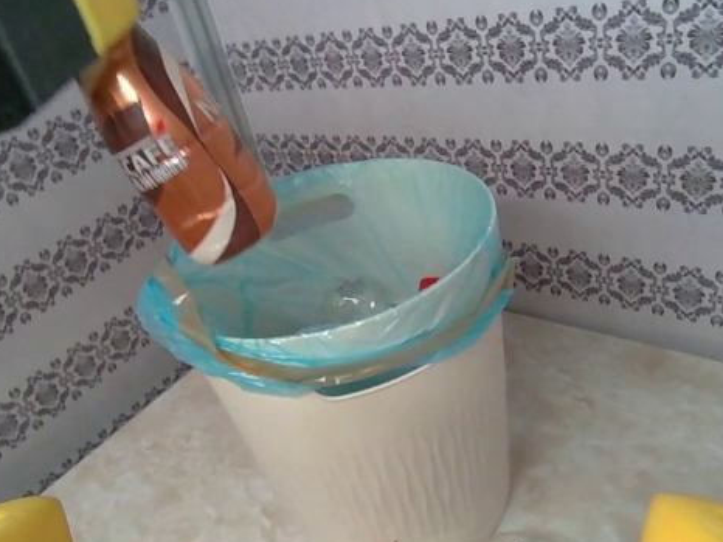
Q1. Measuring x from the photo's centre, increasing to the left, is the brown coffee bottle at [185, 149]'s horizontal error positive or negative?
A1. positive

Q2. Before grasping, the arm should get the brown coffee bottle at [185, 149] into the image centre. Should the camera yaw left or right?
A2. left

